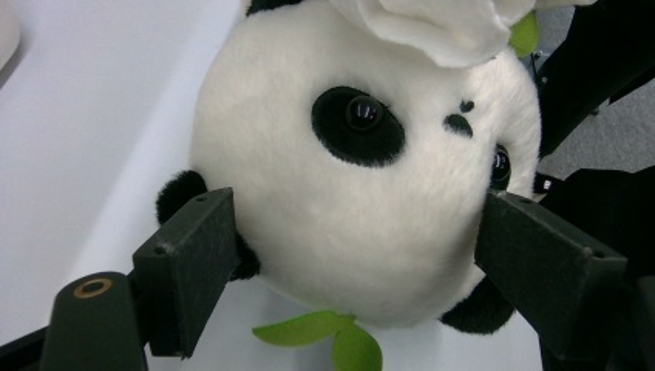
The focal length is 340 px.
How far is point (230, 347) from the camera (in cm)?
15.4
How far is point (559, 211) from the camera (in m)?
0.32
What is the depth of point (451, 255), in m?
0.10
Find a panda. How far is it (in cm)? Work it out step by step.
Location: (363, 192)
Opposite edges: (194, 123), (483, 198)
Apparent size = sqrt((483 - 194)^2 + (198 - 123)^2) = 299 px
True size: about 9.7 cm
Depth = focal length * true size / apparent size = 340 * 9.7 / 299 = 11.0 cm
